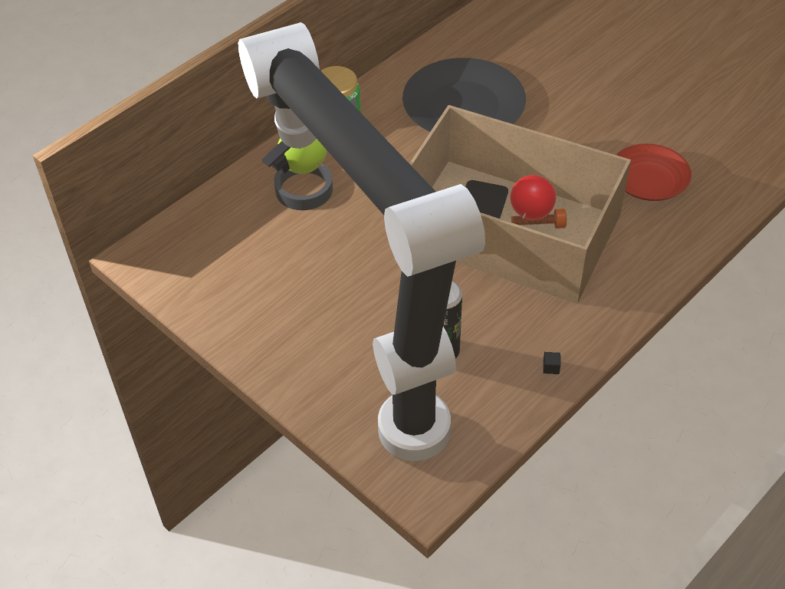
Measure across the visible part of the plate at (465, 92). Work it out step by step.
Physical size ≈ 20.9 cm
Edge pixels: (402, 98), (522, 87)
Size in pixels = sqrt((522 - 402)^2 + (98 - 87)^2) = 121 px
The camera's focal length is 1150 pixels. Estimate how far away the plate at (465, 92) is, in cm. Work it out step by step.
Distance from the camera = focal length * physical size / size in pixels = 1150 * 20.9 / 121 = 198.6 cm
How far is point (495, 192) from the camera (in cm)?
184.2
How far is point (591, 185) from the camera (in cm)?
179.7
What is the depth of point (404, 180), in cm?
120.4
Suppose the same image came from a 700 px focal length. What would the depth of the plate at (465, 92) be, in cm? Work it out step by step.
Distance from the camera = focal length * physical size / size in pixels = 700 * 20.9 / 121 = 120.9 cm
